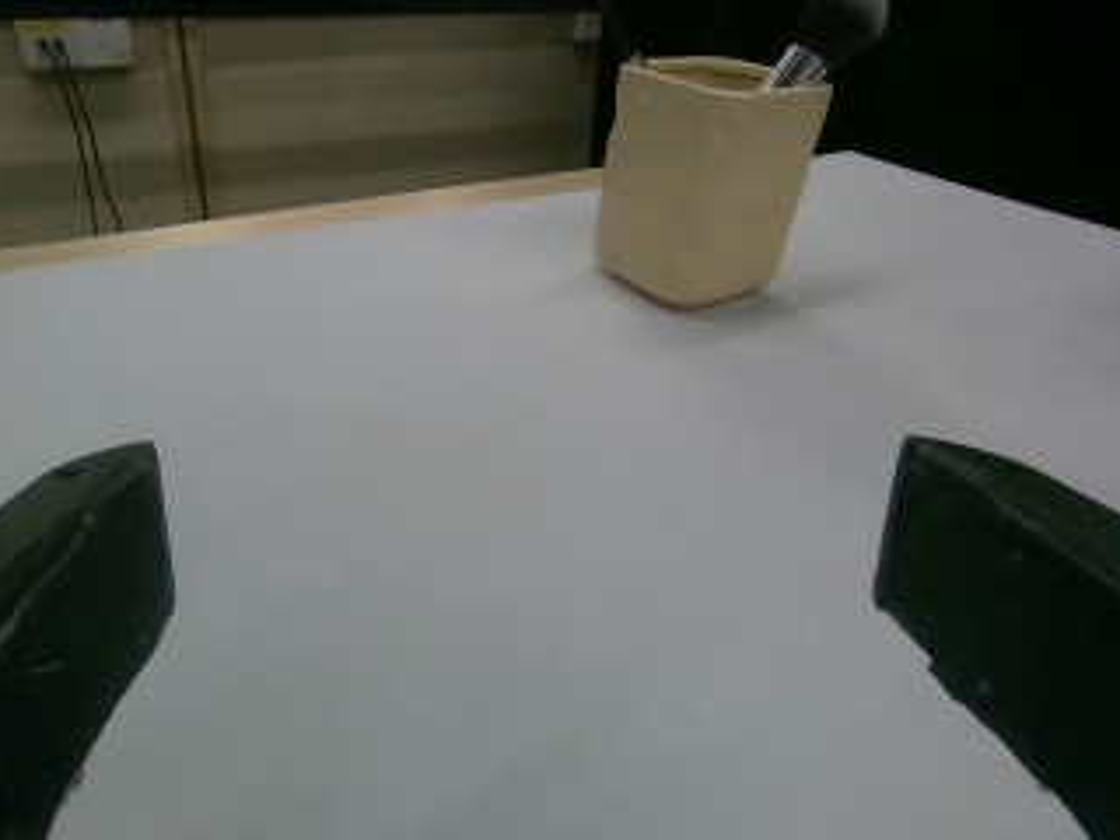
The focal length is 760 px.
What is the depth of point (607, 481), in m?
0.277
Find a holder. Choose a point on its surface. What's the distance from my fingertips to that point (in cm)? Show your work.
Where the fingertips would meet: pixel (513, 471), depth ≈ 11.4 cm
Holder: pixel (708, 173), depth ≈ 35.2 cm
Forward = object depth - fingertip depth = 35.2 - 11.4 = 23.8 cm
Right of the fingertips ≈ 11.1 cm
Down from the fingertips ≈ -12.3 cm
Total distance = sqrt(forward^2 + right^2 + down^2) = sqrt(23.8^2 + 11.1^2 + (-12.3)^2) = 29.0 cm
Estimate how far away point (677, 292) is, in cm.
38.7
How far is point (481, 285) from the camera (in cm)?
41.1
